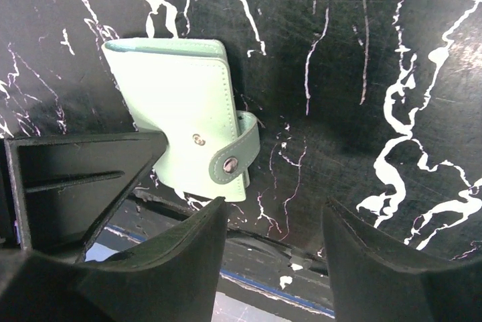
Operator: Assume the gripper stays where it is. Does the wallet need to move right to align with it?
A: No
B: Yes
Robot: B
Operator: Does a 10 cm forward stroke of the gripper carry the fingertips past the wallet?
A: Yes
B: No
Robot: A
